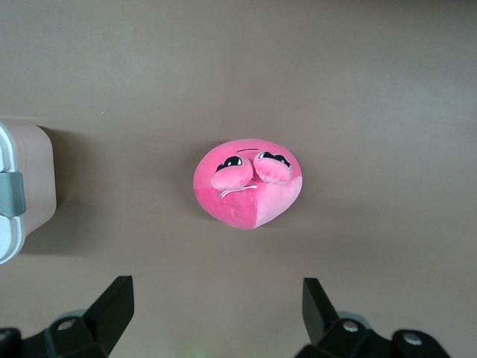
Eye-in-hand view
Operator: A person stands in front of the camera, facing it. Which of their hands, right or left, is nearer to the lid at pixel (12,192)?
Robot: right
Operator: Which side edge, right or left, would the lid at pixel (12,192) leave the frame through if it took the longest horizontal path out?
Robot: right
